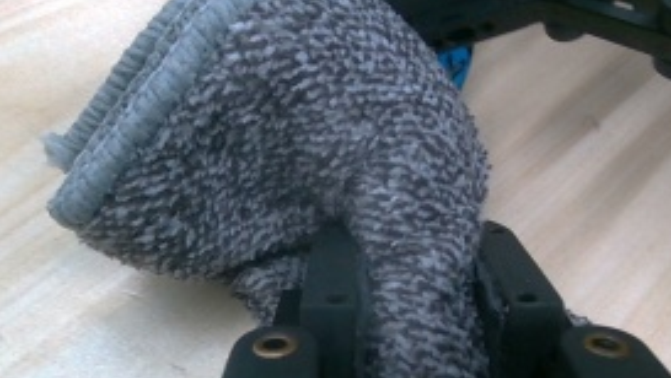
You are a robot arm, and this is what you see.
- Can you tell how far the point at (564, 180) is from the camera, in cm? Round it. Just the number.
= 15
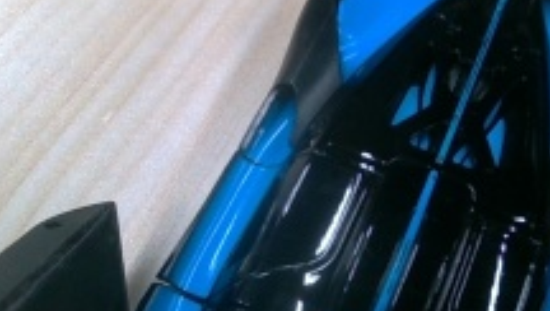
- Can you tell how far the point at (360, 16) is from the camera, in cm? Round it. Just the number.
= 9
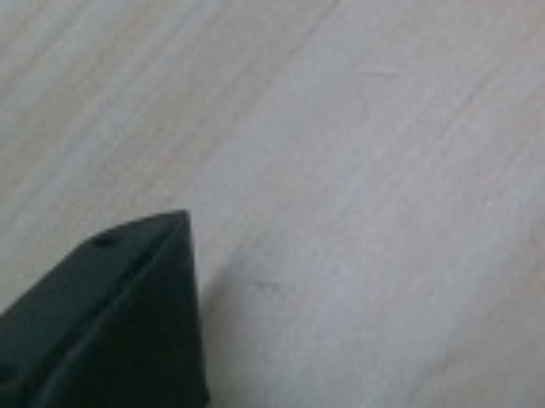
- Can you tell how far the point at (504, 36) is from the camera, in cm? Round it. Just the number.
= 12
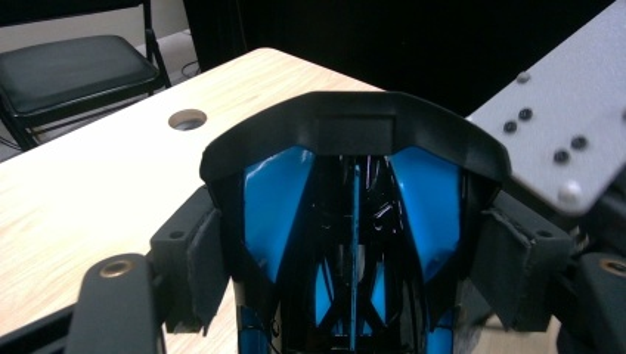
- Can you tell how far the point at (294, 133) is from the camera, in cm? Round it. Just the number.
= 7
